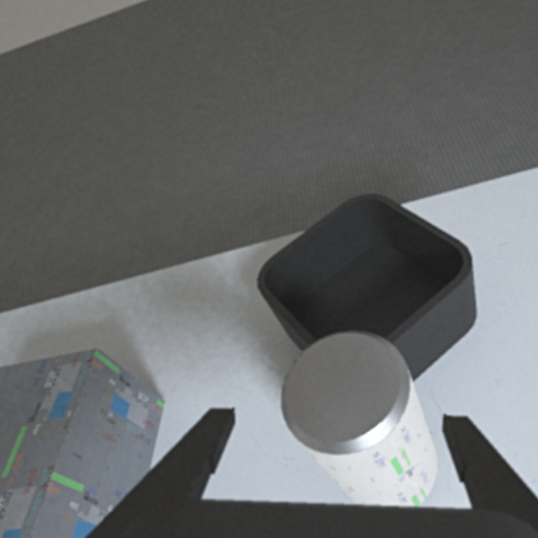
Q1. Does the robot need to move its hand up or down, as its camera sees things, to point at the box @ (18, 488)?
A1. down

Q2. The can: lateral and vertical shift needed to align the TCP (millimeters)?
A2. 10 millimetres to the right; 34 millimetres down

Q3. gripper has to go right for the box?
A3. no

